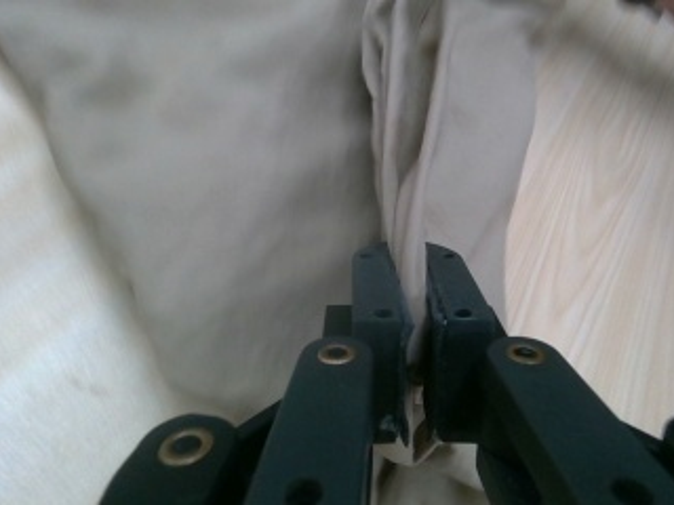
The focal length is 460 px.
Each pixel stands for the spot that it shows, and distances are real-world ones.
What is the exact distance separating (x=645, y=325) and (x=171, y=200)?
0.675 feet

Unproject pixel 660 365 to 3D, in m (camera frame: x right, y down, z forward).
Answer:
(0.142, 0.049, 0.192)

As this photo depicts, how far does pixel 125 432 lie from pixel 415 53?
15.1 cm

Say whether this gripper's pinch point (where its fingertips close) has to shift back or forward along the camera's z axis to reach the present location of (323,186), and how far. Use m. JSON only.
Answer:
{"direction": "forward", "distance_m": 0.046}

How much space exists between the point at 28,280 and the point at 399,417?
0.097 m

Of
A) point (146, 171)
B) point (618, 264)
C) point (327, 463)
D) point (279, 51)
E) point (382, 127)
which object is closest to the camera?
point (327, 463)

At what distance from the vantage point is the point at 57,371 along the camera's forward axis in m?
0.110

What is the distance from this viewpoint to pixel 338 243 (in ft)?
0.485

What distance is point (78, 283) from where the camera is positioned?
0.121m

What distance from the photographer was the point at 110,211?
0.361ft

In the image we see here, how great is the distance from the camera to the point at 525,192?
21.1 cm

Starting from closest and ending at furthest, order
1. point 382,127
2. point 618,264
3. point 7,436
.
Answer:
point 7,436
point 382,127
point 618,264

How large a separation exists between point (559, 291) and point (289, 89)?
0.137 metres

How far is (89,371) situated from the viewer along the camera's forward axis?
4.43 inches

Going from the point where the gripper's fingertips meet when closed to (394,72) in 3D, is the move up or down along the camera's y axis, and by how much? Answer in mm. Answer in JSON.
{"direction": "up", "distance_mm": 70}

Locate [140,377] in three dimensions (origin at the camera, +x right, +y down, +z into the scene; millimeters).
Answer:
(-49, 31, 116)

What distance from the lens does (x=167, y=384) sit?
9.8 cm

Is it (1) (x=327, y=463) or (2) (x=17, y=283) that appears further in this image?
(2) (x=17, y=283)

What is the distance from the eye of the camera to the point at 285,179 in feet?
0.497

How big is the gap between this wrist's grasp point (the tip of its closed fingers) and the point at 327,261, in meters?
0.034

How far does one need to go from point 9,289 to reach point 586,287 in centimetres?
20.8

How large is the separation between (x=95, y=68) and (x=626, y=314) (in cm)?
22.7

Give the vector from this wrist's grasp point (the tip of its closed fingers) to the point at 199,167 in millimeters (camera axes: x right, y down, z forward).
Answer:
(-55, -33, 23)

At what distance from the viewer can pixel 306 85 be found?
172 millimetres

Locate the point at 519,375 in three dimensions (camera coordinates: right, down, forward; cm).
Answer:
(2.6, 1.8, 6.5)

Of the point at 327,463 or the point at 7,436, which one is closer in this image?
the point at 327,463

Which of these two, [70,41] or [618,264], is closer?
[70,41]
